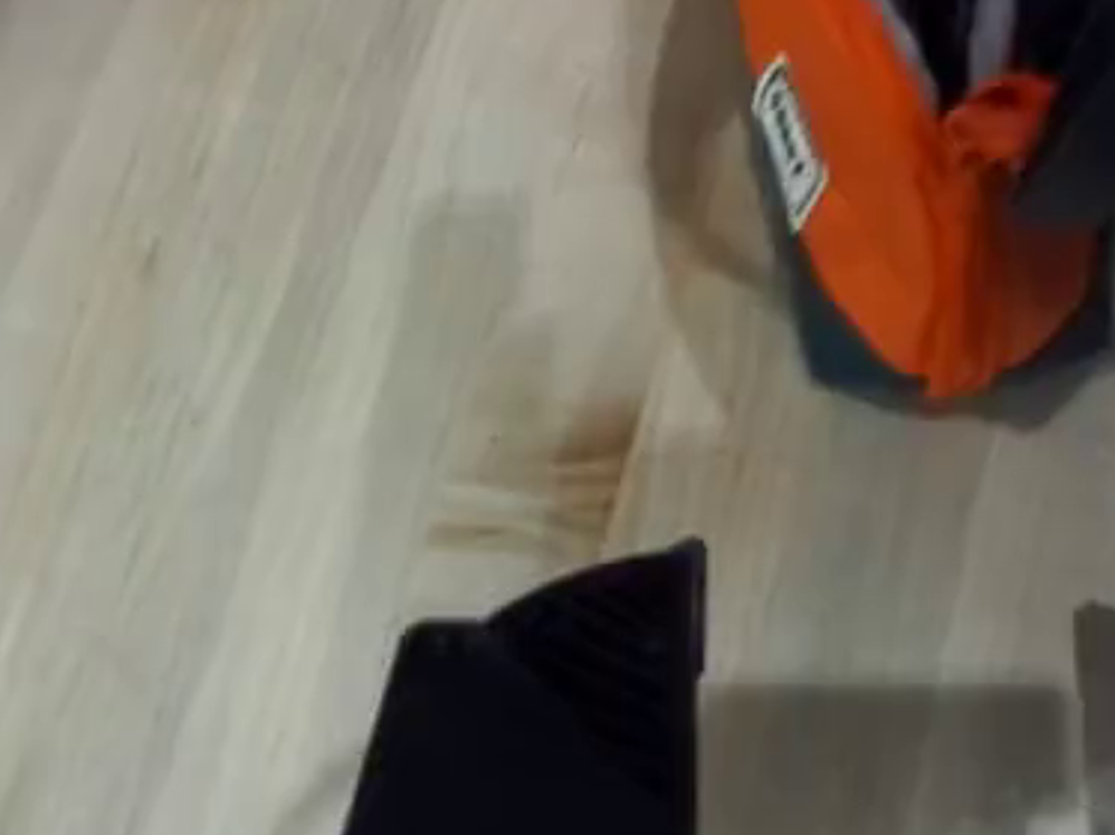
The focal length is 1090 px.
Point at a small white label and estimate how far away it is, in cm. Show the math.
Pixel: (779, 105)
Edge pixels: (766, 68), (812, 210)
Size in the image = √((812 - 766)² + (210 - 68)²) = 149 px
Physical size ≈ 3.6 cm
Distance from the camera = focal length × physical size / size in the image = 1090 × 3.6 / 149 = 26.3 cm
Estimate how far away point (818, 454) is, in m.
0.29
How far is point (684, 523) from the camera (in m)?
0.28
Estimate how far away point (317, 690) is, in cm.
27.8
